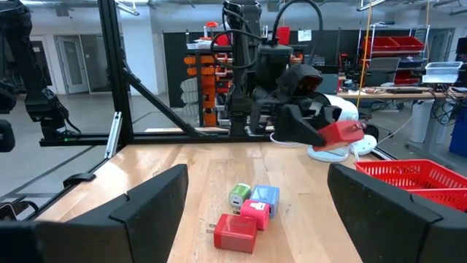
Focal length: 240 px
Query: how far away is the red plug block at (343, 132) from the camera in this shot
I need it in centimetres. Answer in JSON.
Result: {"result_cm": 30.9}
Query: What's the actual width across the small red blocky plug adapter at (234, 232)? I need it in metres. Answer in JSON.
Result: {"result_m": 0.055}
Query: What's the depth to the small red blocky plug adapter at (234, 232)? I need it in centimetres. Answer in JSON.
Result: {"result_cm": 31.5}
